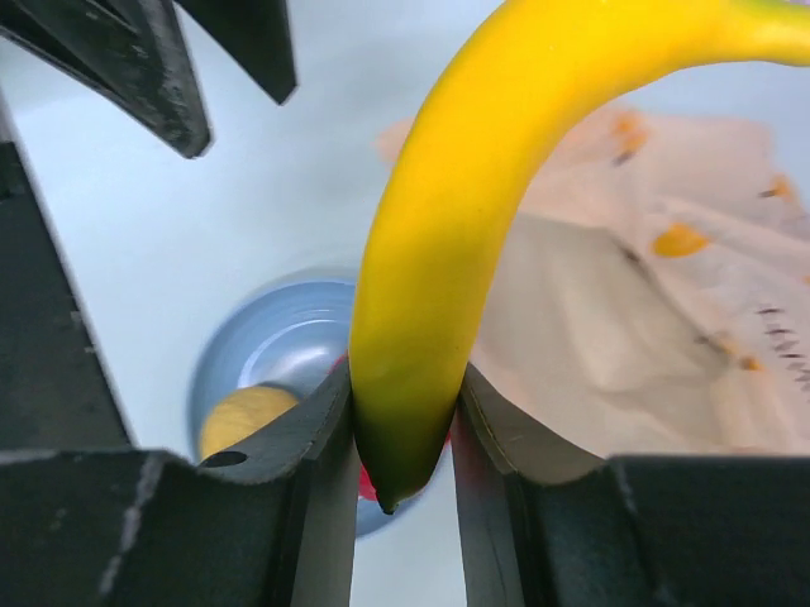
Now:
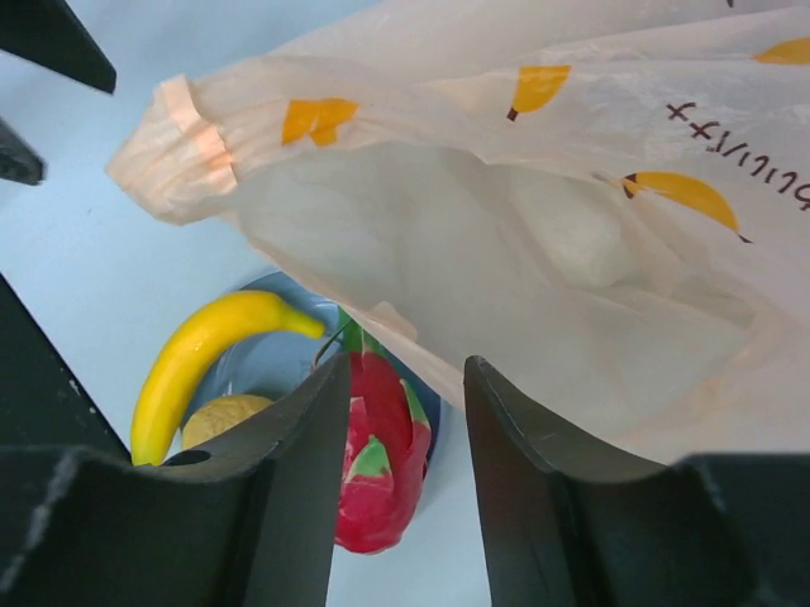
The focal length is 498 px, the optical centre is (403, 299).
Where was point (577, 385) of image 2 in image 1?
hidden
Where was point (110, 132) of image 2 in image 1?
[208, 77]
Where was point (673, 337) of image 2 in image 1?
[647, 451]
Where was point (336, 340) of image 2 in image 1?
hidden
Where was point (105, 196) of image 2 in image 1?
hidden
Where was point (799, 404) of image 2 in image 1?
hidden
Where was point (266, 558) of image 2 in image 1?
on the gripper
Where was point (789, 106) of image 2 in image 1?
out of view
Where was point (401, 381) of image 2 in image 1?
hidden
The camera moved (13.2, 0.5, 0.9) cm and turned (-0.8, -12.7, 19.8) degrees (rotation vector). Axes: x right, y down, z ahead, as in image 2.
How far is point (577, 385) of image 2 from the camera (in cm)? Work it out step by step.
Match in image 1: hidden, so can't triangulate
Estimated depth: about 35.7 cm
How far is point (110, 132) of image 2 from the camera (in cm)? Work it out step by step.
Match in image 1: (208, 77)
Lens distortion: small
Without the rotation = (208, 77) rotated by (0.8, 12.7, -19.8) degrees = (265, 141)
Parallax in x = 265 - 110 = 155 px
Pixels from centre = 265 - 403 = -138 px
Depth = (focal length * move right - pixels from centre * move ahead) / parallax = (498 * 13.2 - (-138) * 0.9) / 155 = (6573.6 - (-124.2)) / 155 = 6697.8 / 155 = 43.2 cm
